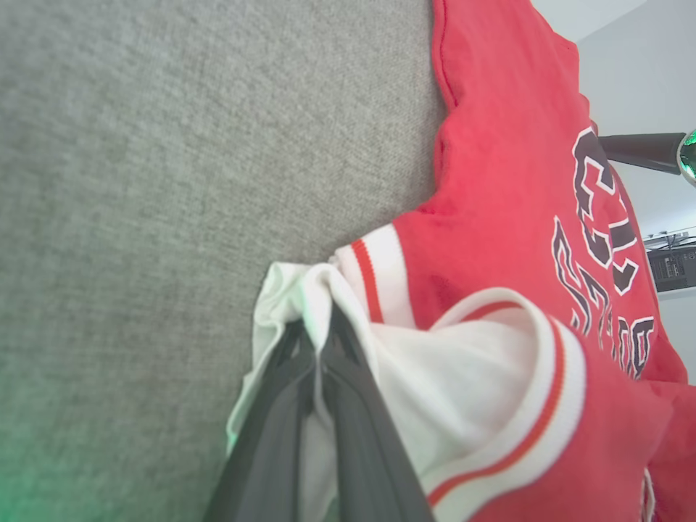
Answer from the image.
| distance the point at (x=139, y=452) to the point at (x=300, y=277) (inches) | 1.8 |
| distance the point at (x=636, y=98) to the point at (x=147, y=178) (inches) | 34.1 |
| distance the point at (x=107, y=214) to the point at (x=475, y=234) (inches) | 4.0 |
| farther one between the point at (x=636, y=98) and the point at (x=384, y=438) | point at (x=636, y=98) |
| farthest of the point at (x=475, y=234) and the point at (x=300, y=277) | point at (x=475, y=234) |
